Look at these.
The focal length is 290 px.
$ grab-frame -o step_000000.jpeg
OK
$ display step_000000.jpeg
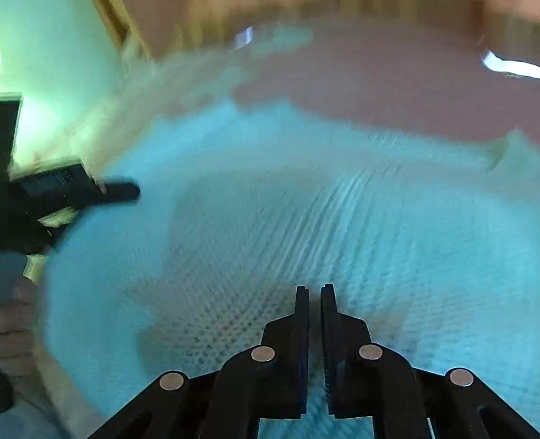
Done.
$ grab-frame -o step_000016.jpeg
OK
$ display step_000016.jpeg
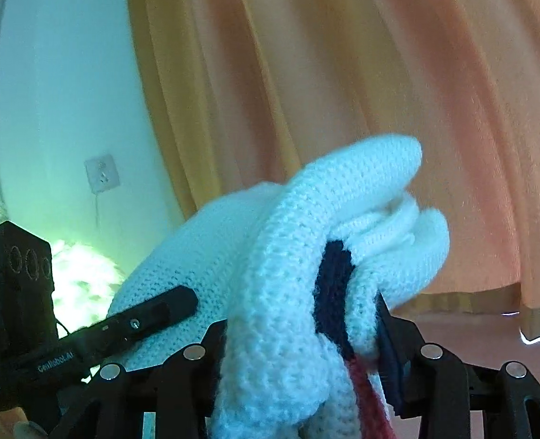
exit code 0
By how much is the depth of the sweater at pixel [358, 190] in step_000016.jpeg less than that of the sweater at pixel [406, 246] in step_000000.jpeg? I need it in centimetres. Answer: 2.6 cm.
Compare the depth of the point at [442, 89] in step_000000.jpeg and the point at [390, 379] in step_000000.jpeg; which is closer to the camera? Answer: The point at [390, 379] in step_000000.jpeg.
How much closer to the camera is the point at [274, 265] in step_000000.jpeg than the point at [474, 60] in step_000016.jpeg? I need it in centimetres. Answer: 10.9 cm.
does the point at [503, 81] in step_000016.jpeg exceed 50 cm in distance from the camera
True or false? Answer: False.
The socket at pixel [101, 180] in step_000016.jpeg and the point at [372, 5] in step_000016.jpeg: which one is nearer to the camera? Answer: The point at [372, 5] in step_000016.jpeg.
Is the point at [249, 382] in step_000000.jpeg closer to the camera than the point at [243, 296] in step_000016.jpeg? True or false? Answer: True.
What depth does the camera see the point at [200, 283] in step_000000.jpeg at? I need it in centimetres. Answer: 15.6 cm.
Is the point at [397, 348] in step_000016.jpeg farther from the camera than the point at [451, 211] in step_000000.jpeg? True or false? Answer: False.
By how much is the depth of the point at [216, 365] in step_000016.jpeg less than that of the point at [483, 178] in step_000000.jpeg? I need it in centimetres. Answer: 6.9 cm.
